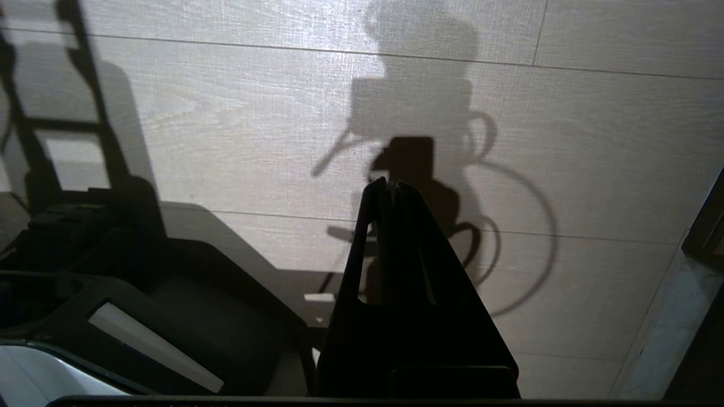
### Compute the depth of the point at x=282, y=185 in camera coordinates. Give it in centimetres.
44.0

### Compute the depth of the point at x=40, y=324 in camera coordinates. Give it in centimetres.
24.3

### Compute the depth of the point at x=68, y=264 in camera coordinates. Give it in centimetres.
35.0

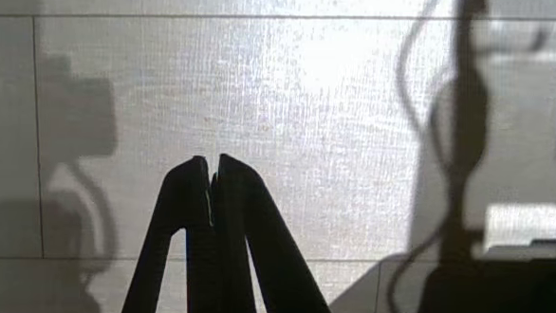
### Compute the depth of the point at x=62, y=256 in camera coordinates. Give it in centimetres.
48.5

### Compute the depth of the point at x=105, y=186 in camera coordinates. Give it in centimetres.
48.2

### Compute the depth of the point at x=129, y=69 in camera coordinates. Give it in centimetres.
47.0

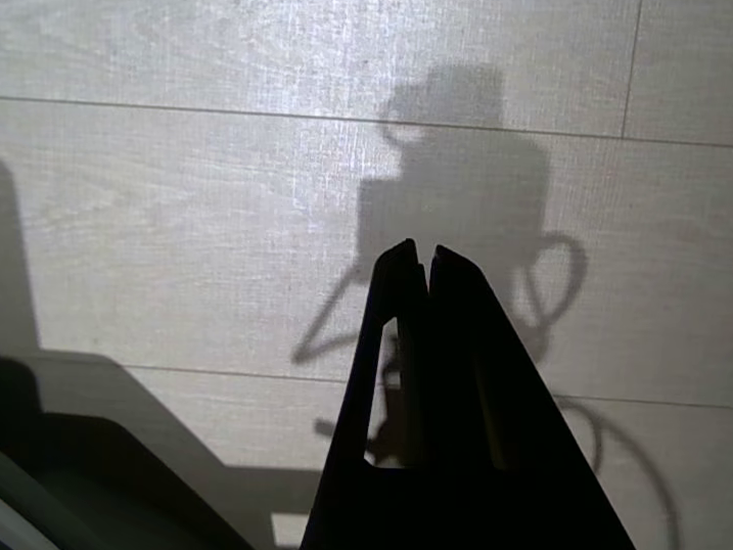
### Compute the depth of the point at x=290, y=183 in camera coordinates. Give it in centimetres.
47.8

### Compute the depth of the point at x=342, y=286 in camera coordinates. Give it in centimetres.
49.3

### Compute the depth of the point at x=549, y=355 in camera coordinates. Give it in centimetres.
49.9

